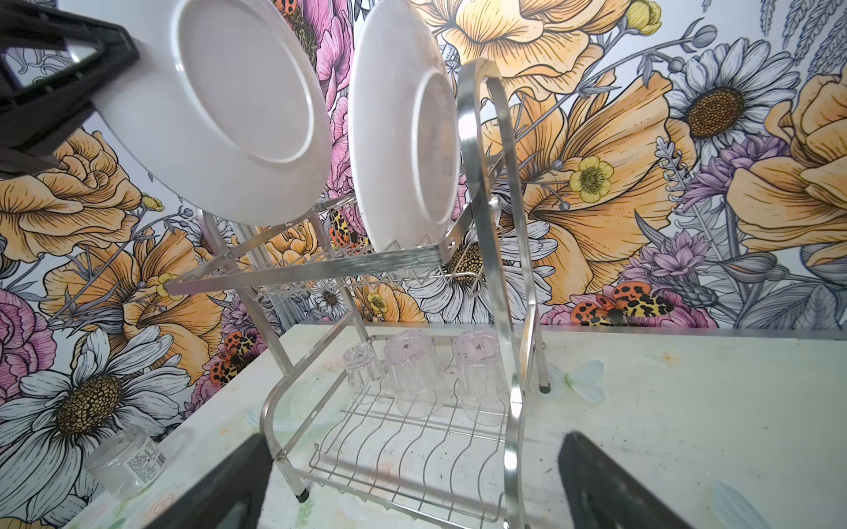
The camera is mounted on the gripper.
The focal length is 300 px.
In the end effector's own frame, reaching the dish rack near (421, 487) takes a move of 0.012 m to the right, 0.315 m down and 0.172 m forward.
